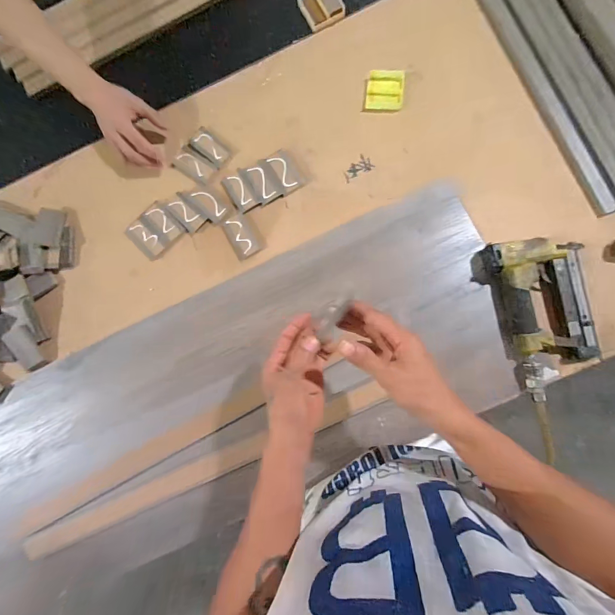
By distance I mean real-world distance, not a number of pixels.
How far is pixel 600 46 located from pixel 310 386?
738 millimetres

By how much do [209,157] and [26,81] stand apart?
421 millimetres

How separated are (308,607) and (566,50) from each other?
861 mm

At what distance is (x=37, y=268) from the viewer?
23.79 inches

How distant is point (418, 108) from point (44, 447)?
901 mm

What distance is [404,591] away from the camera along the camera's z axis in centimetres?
24.0

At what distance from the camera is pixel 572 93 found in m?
0.565

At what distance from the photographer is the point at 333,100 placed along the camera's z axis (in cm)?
61.2

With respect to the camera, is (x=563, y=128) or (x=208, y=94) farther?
(x=208, y=94)

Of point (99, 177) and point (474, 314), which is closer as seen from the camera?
point (474, 314)

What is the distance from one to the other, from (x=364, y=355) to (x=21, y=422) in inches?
24.63

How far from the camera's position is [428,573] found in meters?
0.249

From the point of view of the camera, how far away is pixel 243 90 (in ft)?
2.072

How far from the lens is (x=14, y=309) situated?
0.587 metres

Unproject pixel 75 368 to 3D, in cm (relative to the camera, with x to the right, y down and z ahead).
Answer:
(-41.7, 11.0, 60.2)

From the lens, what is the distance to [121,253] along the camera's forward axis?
2.035ft

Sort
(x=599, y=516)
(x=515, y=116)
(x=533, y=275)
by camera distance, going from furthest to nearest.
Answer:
(x=515, y=116), (x=533, y=275), (x=599, y=516)

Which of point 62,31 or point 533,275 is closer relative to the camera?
point 533,275

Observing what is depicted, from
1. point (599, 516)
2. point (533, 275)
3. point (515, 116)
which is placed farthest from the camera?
point (515, 116)

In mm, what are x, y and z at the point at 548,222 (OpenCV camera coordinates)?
(410, -144, 572)

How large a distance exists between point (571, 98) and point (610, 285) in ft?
1.048

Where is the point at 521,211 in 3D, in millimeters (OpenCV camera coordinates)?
(375, -168, 588)

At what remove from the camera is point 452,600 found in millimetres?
222
